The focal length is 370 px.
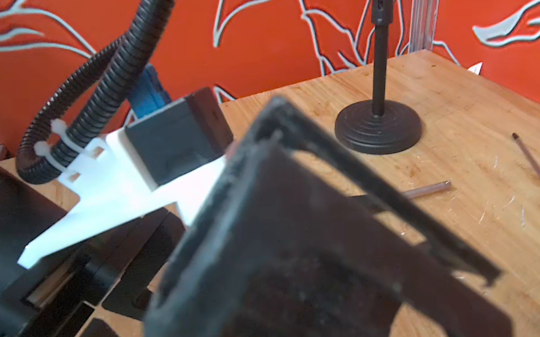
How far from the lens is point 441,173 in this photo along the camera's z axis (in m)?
0.405

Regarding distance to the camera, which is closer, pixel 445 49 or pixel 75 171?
pixel 75 171

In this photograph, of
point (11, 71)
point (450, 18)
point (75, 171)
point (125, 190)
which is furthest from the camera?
point (450, 18)

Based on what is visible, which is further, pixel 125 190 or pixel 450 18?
pixel 450 18

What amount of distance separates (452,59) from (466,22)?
0.237 ft

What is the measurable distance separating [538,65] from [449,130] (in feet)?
0.633

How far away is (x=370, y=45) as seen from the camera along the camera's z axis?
72.1 cm

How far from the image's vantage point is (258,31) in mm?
640

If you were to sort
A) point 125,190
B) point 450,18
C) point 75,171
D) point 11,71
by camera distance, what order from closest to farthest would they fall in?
point 125,190
point 75,171
point 11,71
point 450,18

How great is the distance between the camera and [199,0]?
1.945ft

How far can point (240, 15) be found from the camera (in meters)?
0.621

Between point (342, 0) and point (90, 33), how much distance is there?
40.2 centimetres

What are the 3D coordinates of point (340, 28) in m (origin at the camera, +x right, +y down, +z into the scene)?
(0.134, -0.238, 0.683)

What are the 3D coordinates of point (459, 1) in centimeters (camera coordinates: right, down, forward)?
(33.8, -27.5, 63.2)

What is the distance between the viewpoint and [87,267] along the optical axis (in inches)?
6.48

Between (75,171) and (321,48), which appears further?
(321,48)

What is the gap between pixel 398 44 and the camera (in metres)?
0.736

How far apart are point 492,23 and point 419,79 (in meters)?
0.143

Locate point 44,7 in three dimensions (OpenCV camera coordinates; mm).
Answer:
(-287, -193, 541)

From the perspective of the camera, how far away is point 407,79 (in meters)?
0.607

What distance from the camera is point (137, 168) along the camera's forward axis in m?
0.144

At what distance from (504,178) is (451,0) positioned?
402 mm

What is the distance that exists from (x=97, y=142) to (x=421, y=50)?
2.204 ft
